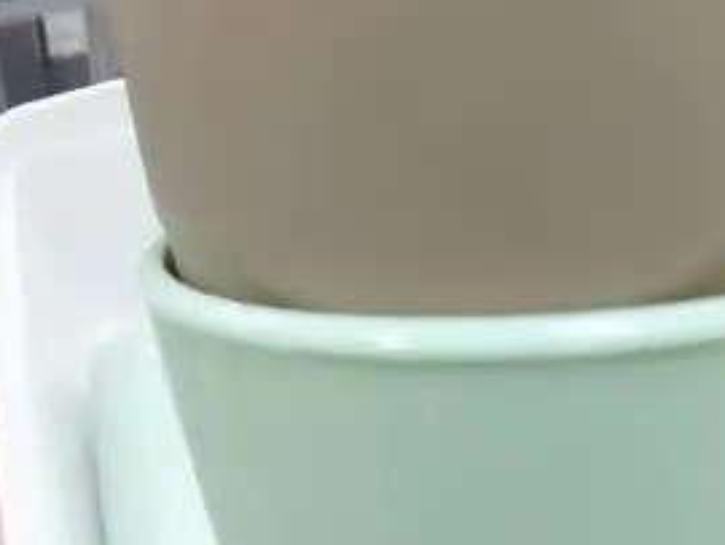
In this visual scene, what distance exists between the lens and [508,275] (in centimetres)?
6.5

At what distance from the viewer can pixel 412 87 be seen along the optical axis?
0.063 m

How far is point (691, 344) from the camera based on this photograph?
6.1 centimetres

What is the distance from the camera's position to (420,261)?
6.7 centimetres

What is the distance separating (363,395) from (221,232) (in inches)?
0.70

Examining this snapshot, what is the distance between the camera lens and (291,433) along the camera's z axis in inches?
2.87

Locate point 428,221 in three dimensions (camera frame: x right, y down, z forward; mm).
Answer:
(4, -3, 65)

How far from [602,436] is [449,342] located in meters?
0.013

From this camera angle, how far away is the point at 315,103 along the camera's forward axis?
0.214 ft

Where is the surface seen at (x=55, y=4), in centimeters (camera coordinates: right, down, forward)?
(-73.8, -64.0, 215.9)

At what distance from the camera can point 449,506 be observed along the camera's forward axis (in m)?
0.069

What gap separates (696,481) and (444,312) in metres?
0.022

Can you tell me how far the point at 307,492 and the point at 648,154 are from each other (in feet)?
0.121

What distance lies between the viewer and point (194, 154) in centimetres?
7.3

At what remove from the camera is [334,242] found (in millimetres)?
69

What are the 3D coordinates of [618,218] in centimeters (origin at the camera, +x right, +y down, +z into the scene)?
(1.7, -0.4, 6.3)

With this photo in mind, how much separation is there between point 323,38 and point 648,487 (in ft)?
0.127
